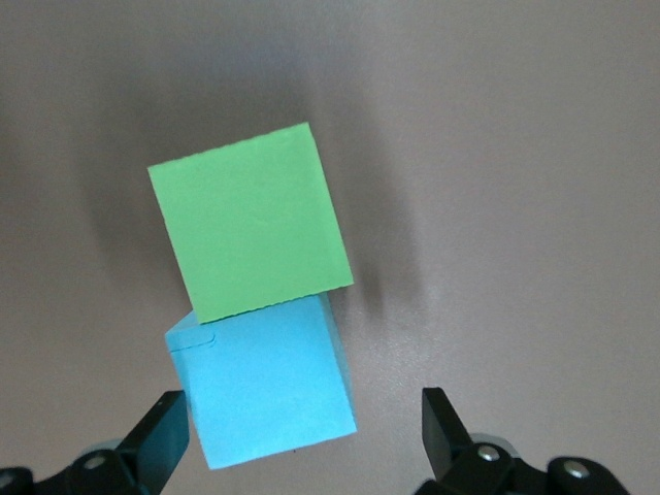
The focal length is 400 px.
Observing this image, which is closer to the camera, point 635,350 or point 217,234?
point 217,234

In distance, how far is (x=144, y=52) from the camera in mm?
190

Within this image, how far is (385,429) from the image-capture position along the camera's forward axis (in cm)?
21.6

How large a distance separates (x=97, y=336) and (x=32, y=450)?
0.076 metres

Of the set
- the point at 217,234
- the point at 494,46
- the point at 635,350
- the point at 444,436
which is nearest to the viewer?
the point at 444,436

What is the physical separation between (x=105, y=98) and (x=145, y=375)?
14.3 cm

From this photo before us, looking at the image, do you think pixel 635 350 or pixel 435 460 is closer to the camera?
pixel 435 460

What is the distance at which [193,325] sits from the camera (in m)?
0.146

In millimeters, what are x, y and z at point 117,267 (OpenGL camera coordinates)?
(-111, -9, -204)

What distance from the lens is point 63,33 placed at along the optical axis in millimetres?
188

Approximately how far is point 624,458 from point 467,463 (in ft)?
0.602

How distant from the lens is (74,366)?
21.1 centimetres

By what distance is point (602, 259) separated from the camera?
20.3cm

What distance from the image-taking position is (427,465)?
219mm

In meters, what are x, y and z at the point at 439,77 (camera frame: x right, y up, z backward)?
(0.052, 0.083, -0.192)

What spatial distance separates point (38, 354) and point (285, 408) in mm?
151

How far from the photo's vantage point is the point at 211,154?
13.5 centimetres
